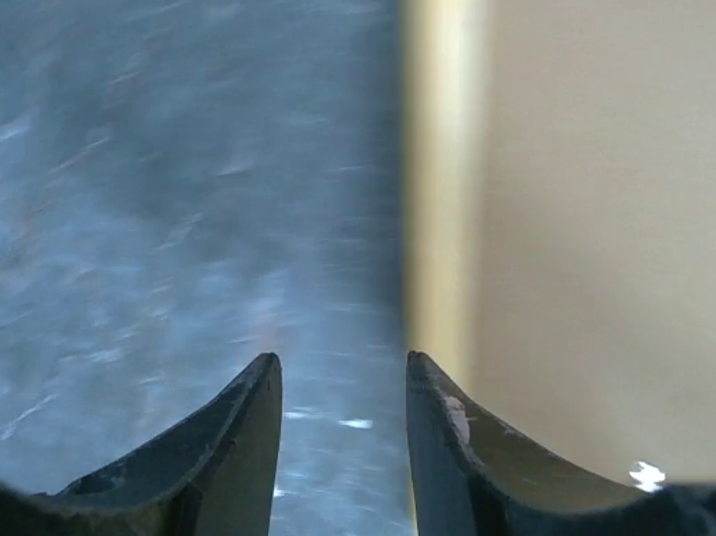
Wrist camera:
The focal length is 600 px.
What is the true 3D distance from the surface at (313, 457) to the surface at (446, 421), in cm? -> It's about 15.3 cm.
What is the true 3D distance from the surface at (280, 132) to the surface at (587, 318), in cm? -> It's about 12.6 cm.
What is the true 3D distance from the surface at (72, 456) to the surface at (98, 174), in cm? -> It's about 11.5 cm.
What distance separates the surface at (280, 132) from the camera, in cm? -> It's roughly 18.4 cm from the lens.
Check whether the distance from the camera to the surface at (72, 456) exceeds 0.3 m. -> No
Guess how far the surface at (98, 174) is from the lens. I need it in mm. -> About 186 mm.
